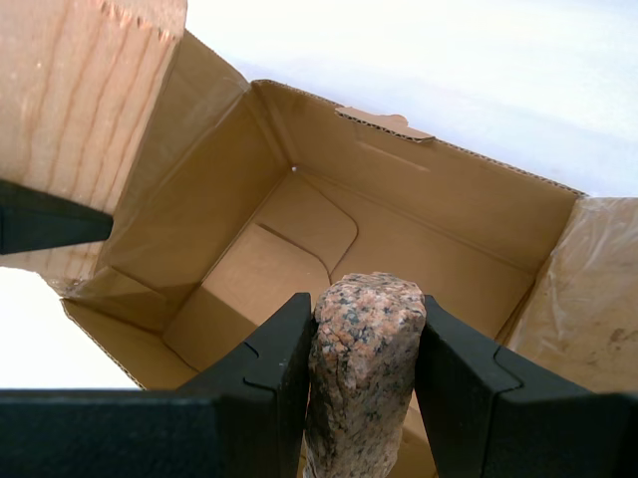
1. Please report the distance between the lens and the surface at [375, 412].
It's 0.088 m away.
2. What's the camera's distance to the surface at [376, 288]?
Its depth is about 0.094 m.
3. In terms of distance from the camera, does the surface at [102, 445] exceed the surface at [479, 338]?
no
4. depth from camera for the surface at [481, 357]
Approximately 0.071 m.
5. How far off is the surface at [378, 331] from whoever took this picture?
Close to 0.082 m.
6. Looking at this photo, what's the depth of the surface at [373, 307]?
Around 0.087 m.
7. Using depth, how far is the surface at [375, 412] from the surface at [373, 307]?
~0.024 m
